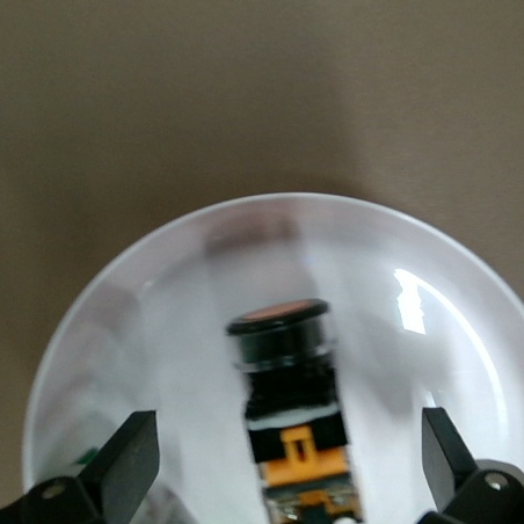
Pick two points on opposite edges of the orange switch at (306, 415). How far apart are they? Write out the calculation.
True span ≈ 2.9 cm
Edge pixels: (245, 428), (341, 409)
Span in pixels = √((341 - 245)² + (428 - 409)²) = 98 px
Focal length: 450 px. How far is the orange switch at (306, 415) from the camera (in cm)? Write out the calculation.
Distance from the camera = focal length × true span / span in pixels = 450 × 2.9 / 98 = 13.3 cm
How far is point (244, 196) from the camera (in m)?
0.16
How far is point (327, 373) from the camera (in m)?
0.14
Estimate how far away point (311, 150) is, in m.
0.16
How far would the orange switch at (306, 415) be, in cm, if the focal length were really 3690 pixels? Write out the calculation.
Distance from the camera = focal length × true span / span in pixels = 3690 × 2.9 / 98 = 109.2 cm
